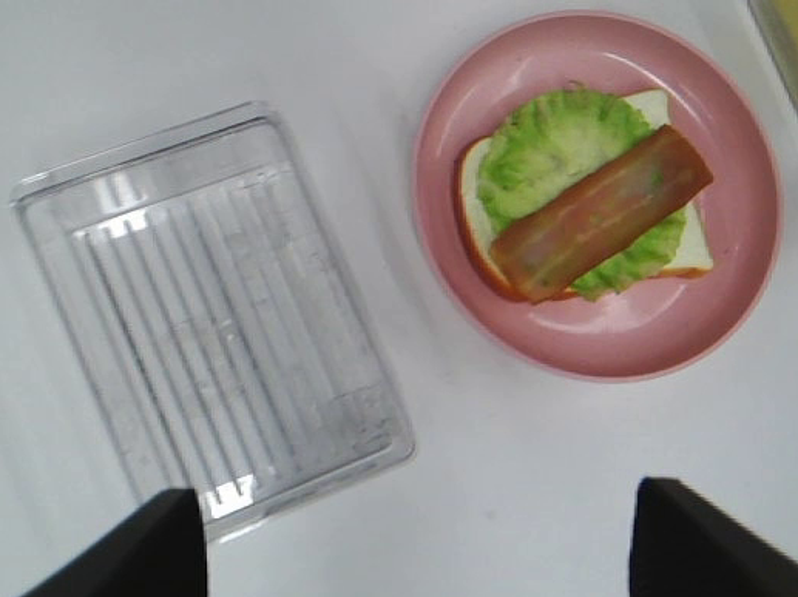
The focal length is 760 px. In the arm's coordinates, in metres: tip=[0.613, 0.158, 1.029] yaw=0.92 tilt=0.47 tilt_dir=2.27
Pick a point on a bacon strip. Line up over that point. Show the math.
Bacon strip: at (548, 247)
Where the gripper would land: (340, 447)
Gap right in the picture ≈ 0.105 m
Gap up in the picture ≈ 0.108 m
Picture right, in the arm's axes = (cos(yaw), sin(yaw)) = (cos(0.92), sin(0.92)) = (0.606, 0.796)
Picture up, in the arm's axes = (-sin(yaw), cos(yaw)) = (-0.796, 0.606)
Move = gap right × picture right + gap up × picture up = 0.105 × (0.606, 0.796) + 0.108 × (-0.796, 0.606) = (-0.022, 0.149) m
New position = tip + move = (0.613, 0.158) + (-0.022, 0.149) = (0.591, 0.307) m
Distance to move = √((-0.022)² + 0.149²) = 0.151 m
Lined up before the move (within 0.02 m)? 0.151 ≥ 0.02, so no
